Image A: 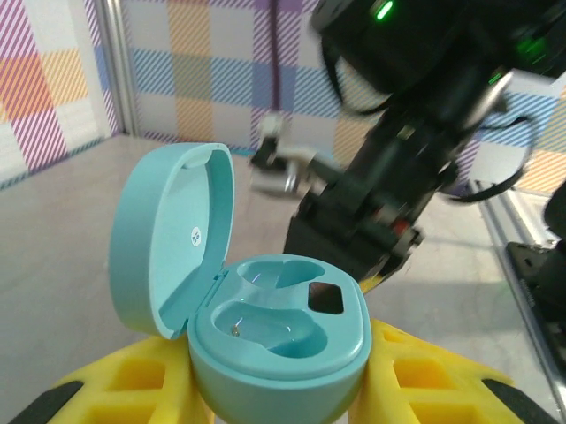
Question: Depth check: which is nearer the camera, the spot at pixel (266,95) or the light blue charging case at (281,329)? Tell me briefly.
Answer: the light blue charging case at (281,329)

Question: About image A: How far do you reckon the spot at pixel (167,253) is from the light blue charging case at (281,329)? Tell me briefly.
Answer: Estimated: 3.2 cm.

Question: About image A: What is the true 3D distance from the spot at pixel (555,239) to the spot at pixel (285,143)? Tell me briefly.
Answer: Approximately 46.9 cm.

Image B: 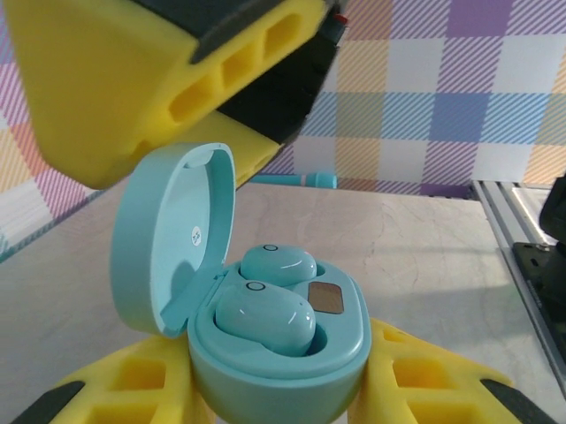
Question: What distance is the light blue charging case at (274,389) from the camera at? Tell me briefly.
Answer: Close to 5.7 cm.

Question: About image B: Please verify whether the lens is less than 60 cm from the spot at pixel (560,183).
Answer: yes

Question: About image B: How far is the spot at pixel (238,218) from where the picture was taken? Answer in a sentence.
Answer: That's 59.0 cm.

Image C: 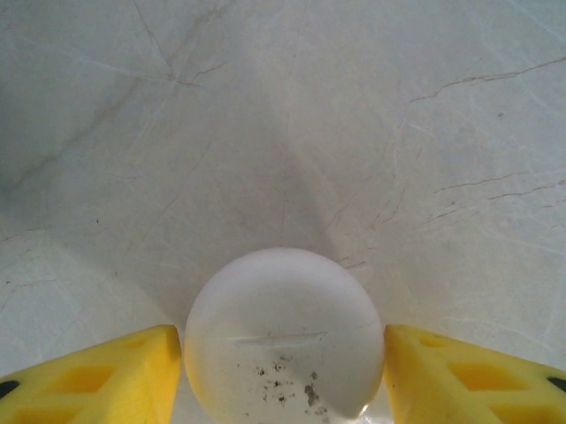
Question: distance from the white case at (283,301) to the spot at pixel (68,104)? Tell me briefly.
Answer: Somewhere around 8.5 cm.

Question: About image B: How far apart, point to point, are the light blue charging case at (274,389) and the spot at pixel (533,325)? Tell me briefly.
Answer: About 42.7 cm apart.

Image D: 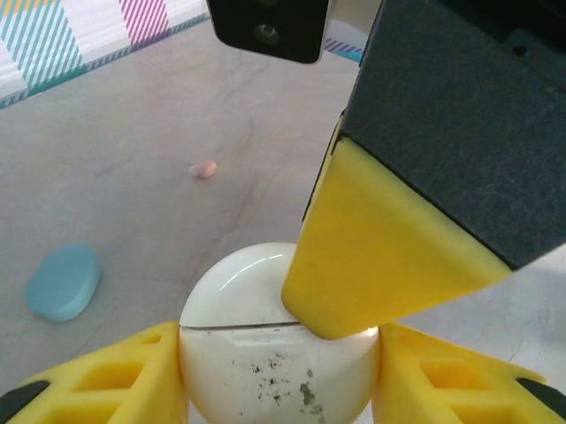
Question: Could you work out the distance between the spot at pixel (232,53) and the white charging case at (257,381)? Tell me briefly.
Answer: roughly 57.2 cm

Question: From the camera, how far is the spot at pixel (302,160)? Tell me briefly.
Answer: Maybe 40.1 cm.

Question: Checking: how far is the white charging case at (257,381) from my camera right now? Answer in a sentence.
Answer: The depth is 7.4 cm.

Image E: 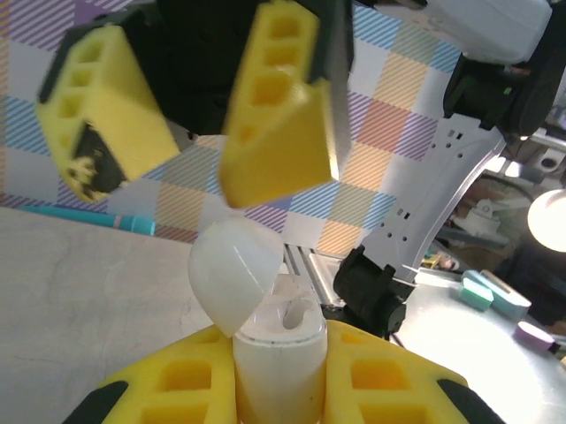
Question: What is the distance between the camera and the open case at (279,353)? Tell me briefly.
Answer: 6.2 cm.

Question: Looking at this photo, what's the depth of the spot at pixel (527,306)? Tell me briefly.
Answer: 73.2 cm, roughly.

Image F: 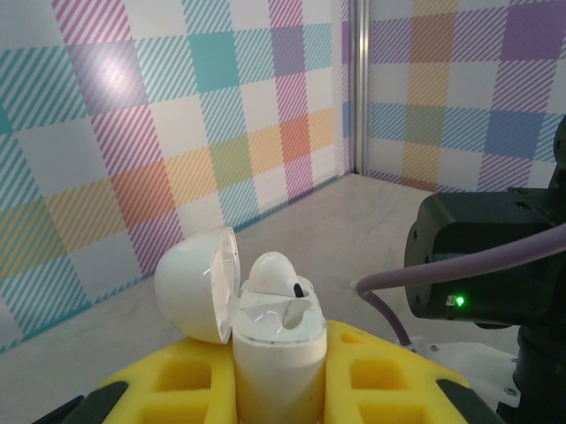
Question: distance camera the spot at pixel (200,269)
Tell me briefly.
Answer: 6.8 cm.

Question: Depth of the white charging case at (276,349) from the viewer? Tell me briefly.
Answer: About 6.3 cm.

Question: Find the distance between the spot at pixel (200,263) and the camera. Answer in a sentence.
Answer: Its depth is about 6.9 cm.

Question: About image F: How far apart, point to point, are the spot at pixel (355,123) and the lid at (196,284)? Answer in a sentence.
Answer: My estimate is 87.0 cm.

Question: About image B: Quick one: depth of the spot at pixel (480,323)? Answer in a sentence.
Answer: Its depth is about 37.4 cm.

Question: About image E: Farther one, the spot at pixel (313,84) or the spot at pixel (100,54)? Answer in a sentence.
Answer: I'd go with the spot at pixel (100,54).

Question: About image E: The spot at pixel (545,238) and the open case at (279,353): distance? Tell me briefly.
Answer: roughly 94.2 cm

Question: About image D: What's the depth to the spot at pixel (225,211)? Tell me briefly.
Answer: Looks like 34.3 cm.

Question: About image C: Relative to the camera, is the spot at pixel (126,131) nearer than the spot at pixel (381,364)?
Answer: no

